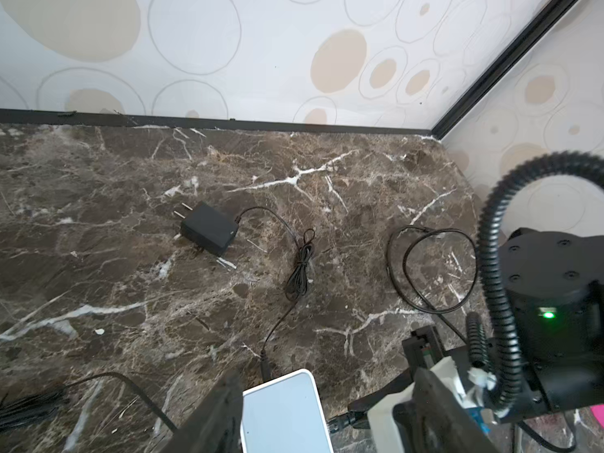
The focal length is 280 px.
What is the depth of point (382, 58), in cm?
49.5
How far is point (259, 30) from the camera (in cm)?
36.1
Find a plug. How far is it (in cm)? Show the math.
Pixel: (207, 228)
Edges: (193, 241), (214, 209)
Size in the image = √((214 - 193)² + (241 - 209)²) = 38 px
Physical size ≈ 3.9 cm
Depth = focal length · physical size / size in the image = 280 · 3.9 / 38 = 28.7 cm
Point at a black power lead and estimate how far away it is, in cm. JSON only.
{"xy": [297, 285], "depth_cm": 33.6}
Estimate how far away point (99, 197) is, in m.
0.279
